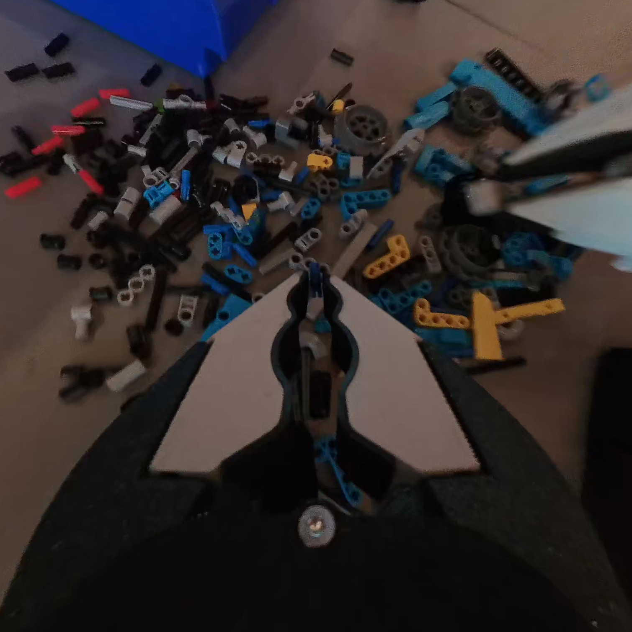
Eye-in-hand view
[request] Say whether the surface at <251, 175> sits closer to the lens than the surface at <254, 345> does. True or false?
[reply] False.
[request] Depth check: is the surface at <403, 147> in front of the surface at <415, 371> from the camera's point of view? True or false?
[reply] False.
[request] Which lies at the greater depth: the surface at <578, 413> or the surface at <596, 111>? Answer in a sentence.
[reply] Of the surface at <578, 413> and the surface at <596, 111>, the camera is farther from the surface at <578, 413>.
